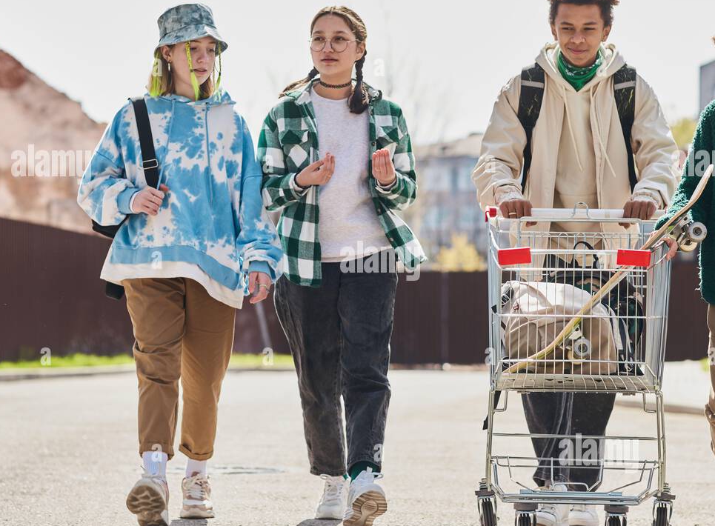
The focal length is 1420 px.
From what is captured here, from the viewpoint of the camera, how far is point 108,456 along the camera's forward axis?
401 inches

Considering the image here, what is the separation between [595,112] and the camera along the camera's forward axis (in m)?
6.32

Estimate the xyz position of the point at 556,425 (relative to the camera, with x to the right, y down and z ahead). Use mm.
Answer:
(876, 718, 6218)

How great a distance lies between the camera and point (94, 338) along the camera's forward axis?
105ft

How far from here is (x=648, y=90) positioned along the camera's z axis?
21.0ft

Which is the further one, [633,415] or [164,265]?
[633,415]

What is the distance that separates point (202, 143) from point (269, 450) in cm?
468

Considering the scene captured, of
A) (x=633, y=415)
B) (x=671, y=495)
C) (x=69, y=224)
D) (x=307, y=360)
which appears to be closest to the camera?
(x=671, y=495)

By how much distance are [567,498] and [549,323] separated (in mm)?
691

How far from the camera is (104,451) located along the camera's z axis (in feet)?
34.8

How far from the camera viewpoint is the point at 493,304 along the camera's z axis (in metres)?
5.54

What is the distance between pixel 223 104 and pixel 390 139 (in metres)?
0.80

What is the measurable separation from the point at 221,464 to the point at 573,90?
169 inches

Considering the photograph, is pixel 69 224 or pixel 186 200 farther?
pixel 69 224

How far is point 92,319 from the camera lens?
31.9 metres

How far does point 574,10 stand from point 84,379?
19.2 metres

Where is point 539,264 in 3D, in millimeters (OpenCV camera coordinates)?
(763, 5, 5912)

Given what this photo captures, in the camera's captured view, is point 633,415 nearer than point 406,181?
No

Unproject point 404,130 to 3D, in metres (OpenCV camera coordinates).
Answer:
(0.22, -0.63, 6.72)

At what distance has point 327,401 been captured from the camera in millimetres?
6580

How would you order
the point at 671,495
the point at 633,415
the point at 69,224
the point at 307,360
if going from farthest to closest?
the point at 69,224, the point at 633,415, the point at 307,360, the point at 671,495

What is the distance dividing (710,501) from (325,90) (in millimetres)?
3149

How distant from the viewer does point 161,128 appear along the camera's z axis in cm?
651
